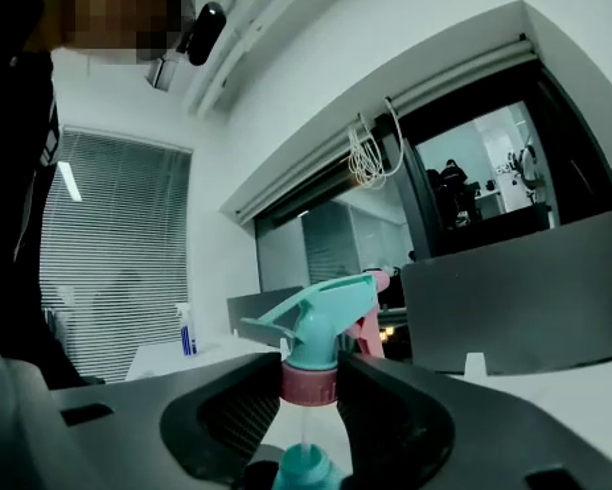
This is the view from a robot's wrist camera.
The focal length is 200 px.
Question: How far from the camera would you say the spot at pixel 468,333 is? I need it in metres. No need to be exact.
Answer: 0.3 m.

Question: Need to know the nearer one: the spot at pixel 290,255 or the spot at pixel 267,172.
Answer: The spot at pixel 267,172.

Question: Depth comparison between the spot at pixel 201,95 and the spot at pixel 292,93: which is farther?
Answer: The spot at pixel 201,95.

